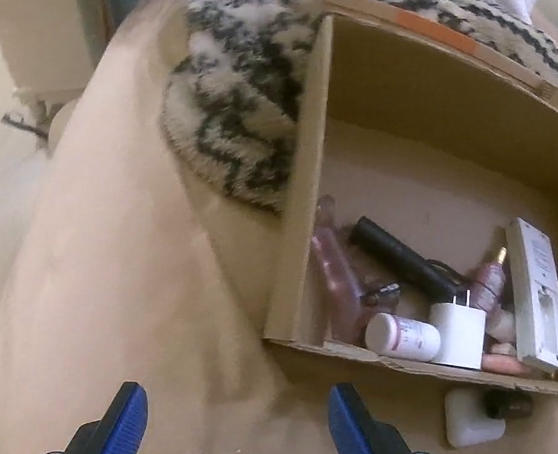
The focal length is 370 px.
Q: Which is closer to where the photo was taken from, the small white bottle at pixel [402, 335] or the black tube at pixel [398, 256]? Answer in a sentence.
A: When the small white bottle at pixel [402, 335] and the black tube at pixel [398, 256] are compared by distance to the camera, the closer is the small white bottle.
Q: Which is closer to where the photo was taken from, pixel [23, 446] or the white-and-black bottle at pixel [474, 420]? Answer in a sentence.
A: When pixel [23, 446] and the white-and-black bottle at pixel [474, 420] are compared by distance to the camera, the closer is pixel [23, 446].
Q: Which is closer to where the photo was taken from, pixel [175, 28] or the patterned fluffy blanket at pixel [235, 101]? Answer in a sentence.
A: When pixel [175, 28] and the patterned fluffy blanket at pixel [235, 101] are compared by distance to the camera, the closer is the patterned fluffy blanket at pixel [235, 101].
